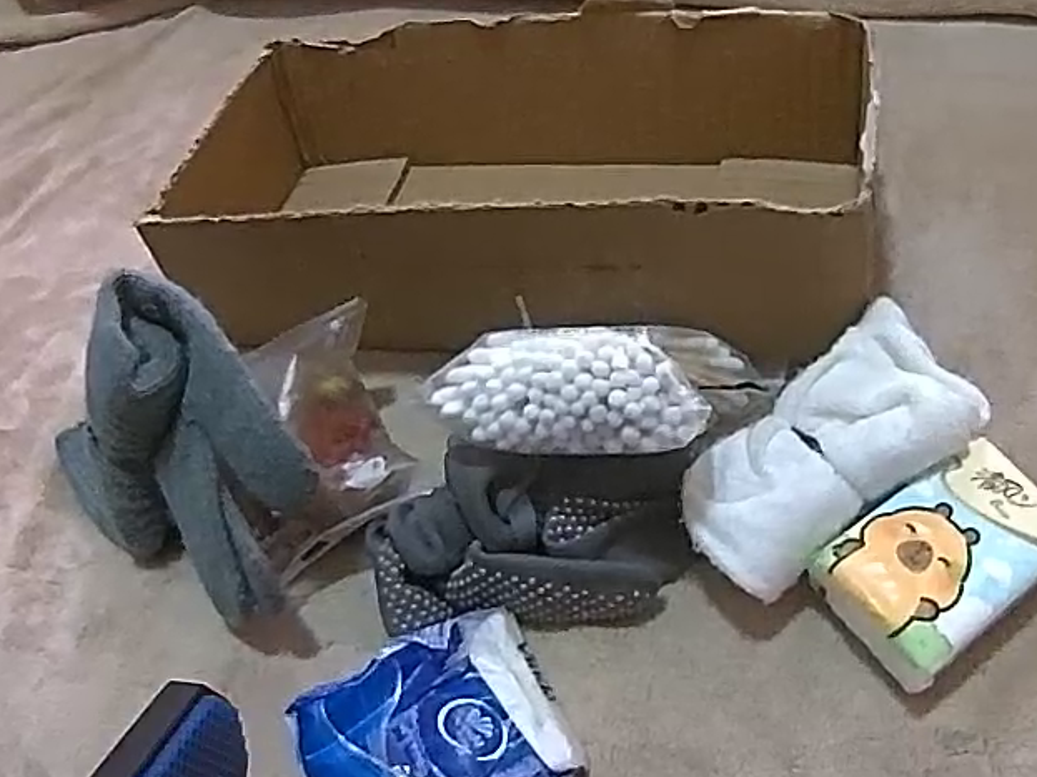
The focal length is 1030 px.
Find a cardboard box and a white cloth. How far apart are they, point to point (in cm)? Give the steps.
Cardboard box: at (623, 157), depth ≈ 41.9 cm
White cloth: at (873, 413), depth ≈ 28.4 cm
Difference across the image ≈ 12.8 cm
Depth difference = 41.9 - 28.4 = 13.5 cm
Distance = sqrt(difference across the image^2 + depth difference^2) = sqrt(12.8^2 + 13.5^2) = 18.6 cm
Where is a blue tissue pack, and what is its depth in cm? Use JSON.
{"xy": [438, 742], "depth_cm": 25.8}
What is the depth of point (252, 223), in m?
0.316
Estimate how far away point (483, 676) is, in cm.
27.0
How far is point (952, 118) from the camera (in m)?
0.440
